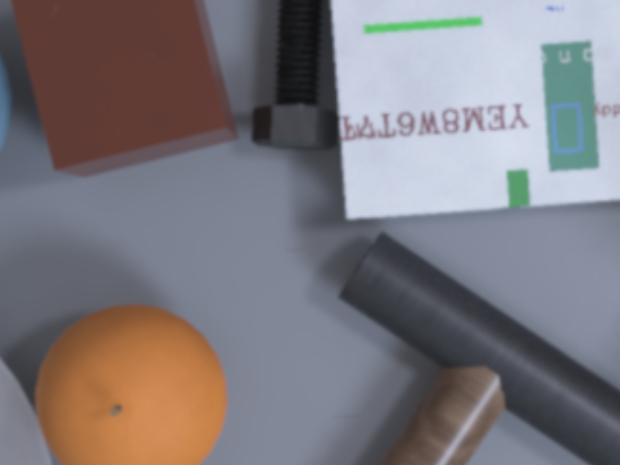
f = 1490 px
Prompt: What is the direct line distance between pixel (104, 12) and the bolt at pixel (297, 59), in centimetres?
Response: Approx. 7 cm

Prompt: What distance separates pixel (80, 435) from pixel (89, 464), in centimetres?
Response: Approx. 1 cm

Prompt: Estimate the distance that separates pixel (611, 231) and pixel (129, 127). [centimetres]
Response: Approx. 17 cm

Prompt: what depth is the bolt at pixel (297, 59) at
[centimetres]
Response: Approx. 50 cm

